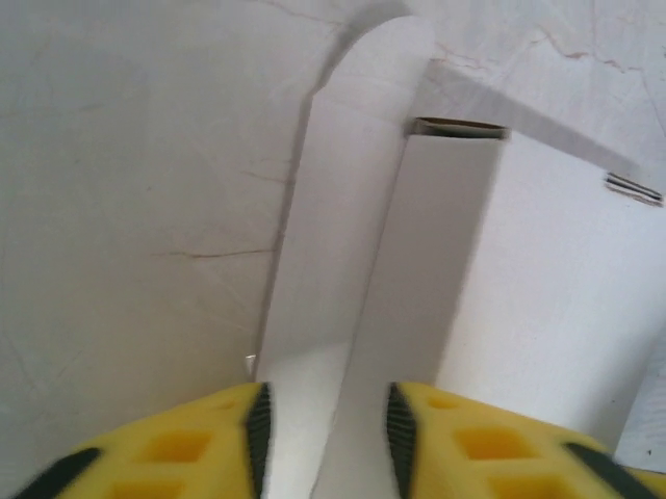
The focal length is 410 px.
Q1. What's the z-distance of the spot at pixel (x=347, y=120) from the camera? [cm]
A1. 9.2 cm

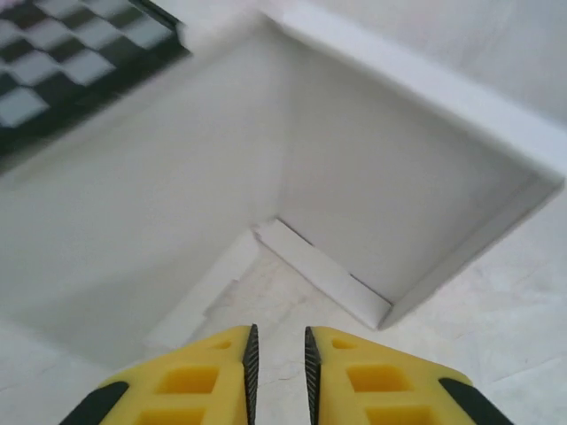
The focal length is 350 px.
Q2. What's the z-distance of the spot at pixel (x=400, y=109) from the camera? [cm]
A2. 16.0 cm

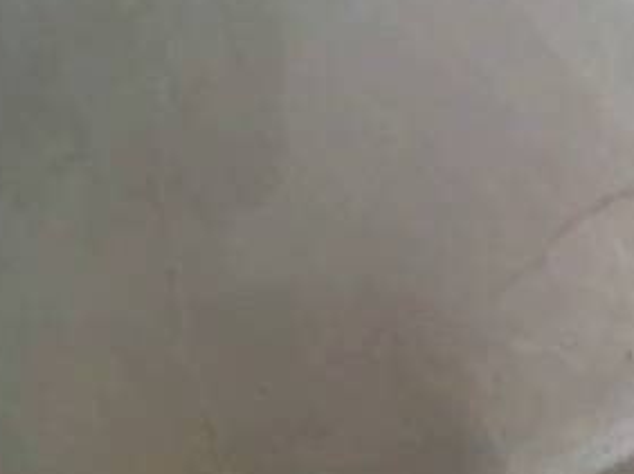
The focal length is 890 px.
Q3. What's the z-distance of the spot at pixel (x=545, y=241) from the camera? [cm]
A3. 9.4 cm

